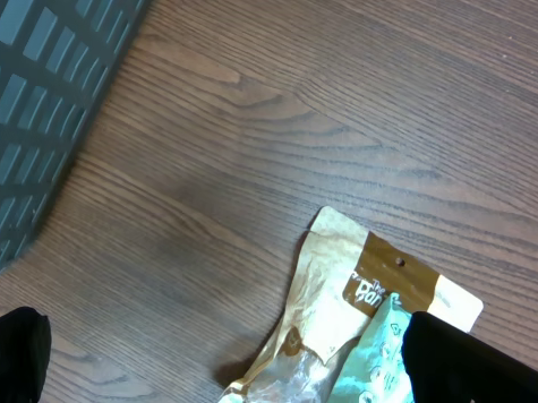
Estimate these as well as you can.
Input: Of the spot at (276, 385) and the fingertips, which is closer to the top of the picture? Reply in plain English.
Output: The fingertips are closer to the top edge than the spot at (276, 385).
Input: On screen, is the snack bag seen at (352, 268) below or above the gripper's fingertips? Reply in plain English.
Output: In the image, the snack bag seen at (352, 268) is above the gripper's fingertips.
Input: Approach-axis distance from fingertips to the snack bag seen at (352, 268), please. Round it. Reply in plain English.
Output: Depth-wise, along the approach, the snack bag seen at (352, 268) lies in front of the fingers by 17 centimeters.
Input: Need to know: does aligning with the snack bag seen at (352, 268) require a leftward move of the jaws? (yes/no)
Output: no
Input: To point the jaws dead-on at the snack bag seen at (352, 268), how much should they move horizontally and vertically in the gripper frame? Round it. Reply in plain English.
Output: The sideways and vertical offset from the gripper's axis to the snack bag seen at (352, 268) is 10 centimeters right and 10 centimeters down.
